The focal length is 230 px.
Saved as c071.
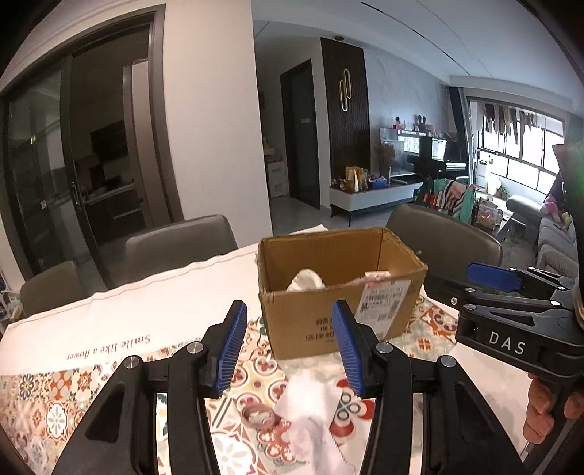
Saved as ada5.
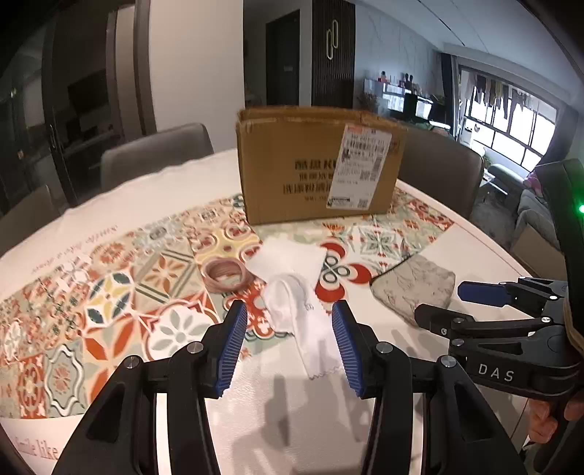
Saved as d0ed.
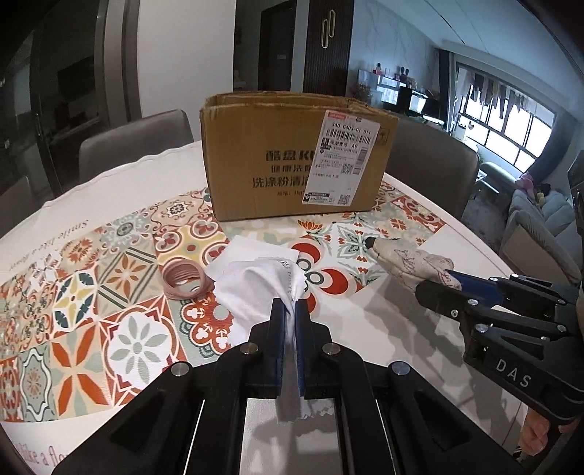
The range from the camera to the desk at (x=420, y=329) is 18 cm.
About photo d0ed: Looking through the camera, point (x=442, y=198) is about 39 cm away.
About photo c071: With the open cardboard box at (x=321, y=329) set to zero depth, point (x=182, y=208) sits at 98 cm.
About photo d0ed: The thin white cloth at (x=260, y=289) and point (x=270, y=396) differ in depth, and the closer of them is point (x=270, y=396).
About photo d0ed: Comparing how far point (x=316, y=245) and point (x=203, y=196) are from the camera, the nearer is point (x=316, y=245).
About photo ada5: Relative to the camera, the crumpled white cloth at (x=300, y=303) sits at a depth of 21 cm.
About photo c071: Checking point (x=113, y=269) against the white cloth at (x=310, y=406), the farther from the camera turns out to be point (x=113, y=269).
